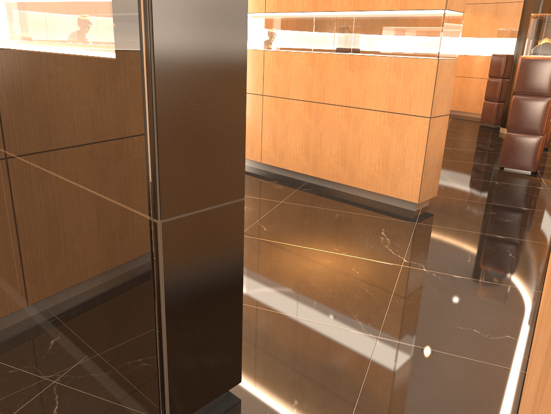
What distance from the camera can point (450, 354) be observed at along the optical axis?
253 centimetres

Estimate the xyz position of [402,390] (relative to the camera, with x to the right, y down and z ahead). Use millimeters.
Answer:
(596, 862, 2244)

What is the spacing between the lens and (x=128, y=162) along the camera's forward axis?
1483mm

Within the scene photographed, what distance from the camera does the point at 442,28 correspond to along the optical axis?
414 centimetres

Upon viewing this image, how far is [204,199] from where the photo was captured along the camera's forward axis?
1738 millimetres

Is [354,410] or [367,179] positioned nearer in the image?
[354,410]

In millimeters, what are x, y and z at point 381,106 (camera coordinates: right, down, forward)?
(1040, -987, 4692)

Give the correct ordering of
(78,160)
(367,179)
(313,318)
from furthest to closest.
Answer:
(367,179) → (313,318) → (78,160)

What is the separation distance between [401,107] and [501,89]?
677cm

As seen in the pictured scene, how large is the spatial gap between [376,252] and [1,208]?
9.84 feet

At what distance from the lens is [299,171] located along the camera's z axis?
559 cm

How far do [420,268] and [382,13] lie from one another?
247cm

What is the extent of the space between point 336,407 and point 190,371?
0.69m

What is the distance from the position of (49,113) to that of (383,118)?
3.90m

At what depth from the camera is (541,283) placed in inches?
132

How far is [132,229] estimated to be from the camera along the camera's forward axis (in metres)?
1.55

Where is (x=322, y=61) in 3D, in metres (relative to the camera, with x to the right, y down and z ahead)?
(0.49, -1.54, 5.05)

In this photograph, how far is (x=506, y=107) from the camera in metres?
9.50

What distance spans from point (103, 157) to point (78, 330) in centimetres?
53

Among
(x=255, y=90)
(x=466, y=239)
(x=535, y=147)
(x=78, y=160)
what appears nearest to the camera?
(x=78, y=160)

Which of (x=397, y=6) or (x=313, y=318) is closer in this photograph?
(x=313, y=318)

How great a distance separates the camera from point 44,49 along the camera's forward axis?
118 cm

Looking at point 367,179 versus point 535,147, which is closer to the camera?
point 367,179
